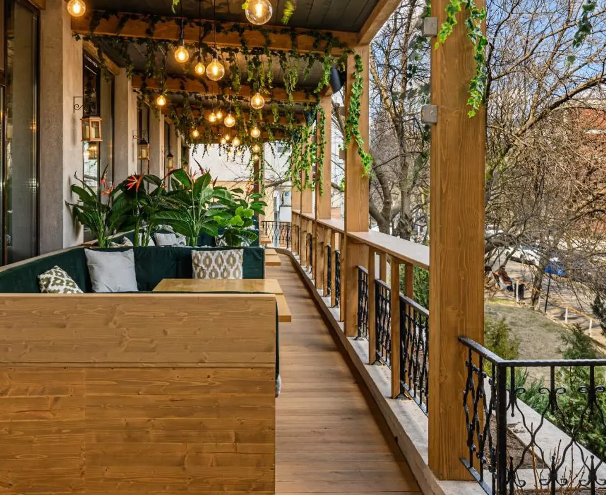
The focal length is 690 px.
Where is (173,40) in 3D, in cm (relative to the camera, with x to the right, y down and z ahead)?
(-126, -202, 677)

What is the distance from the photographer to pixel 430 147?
3.49 meters

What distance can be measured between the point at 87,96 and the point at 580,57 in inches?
227

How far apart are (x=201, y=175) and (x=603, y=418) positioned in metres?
5.54

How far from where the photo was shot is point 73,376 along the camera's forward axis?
3.36 metres

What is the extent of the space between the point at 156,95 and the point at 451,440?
27.7 ft

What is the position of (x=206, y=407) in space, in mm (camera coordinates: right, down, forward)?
(-434, 733, 3346)

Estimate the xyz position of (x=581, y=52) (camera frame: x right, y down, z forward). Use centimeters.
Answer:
(350, -245, 822)

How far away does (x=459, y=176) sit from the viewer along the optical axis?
321 centimetres

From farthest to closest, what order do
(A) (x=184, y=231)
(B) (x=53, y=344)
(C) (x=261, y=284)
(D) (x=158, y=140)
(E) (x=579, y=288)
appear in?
(D) (x=158, y=140) → (E) (x=579, y=288) → (A) (x=184, y=231) → (C) (x=261, y=284) → (B) (x=53, y=344)

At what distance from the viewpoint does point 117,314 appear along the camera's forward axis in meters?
3.34

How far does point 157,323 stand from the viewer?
3.33 m

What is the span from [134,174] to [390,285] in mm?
4769

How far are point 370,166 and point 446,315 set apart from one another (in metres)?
3.27

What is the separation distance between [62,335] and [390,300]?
88.1 inches

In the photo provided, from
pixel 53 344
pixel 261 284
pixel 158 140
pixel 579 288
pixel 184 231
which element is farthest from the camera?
pixel 158 140

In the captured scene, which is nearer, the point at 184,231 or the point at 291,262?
the point at 184,231

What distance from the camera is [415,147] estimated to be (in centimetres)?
1119

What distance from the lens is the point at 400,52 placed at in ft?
36.3

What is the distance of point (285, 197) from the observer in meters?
29.3

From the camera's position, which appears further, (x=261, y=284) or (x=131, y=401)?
(x=261, y=284)

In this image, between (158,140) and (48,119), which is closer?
(48,119)

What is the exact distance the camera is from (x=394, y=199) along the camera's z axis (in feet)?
40.9
